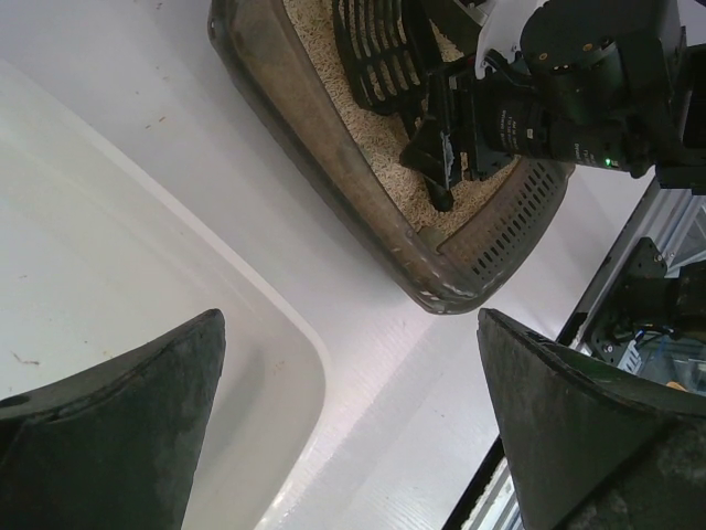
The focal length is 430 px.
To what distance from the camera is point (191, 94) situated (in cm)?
36.0

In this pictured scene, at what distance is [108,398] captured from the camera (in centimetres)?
7.9

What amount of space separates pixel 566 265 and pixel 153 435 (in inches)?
22.03

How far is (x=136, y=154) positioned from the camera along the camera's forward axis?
0.339m

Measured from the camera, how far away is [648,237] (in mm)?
622

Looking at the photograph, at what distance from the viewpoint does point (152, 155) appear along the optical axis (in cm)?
34.5

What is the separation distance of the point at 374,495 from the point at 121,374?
0.390 meters

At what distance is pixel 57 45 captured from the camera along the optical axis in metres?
0.319

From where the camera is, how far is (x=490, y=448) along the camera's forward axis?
0.485 m

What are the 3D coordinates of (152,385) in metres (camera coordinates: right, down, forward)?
(-0.046, 0.027, 0.096)

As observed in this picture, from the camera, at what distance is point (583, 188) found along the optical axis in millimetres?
577

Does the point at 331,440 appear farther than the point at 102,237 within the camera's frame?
Yes

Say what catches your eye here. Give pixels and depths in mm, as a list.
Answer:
- tub (88, 275): 318 mm

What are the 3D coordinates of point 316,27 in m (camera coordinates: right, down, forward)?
(-0.037, -0.218, 0.390)

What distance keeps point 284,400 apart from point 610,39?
328mm

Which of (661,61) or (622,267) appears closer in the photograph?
(661,61)

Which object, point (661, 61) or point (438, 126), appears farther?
point (438, 126)

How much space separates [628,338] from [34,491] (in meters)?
0.679
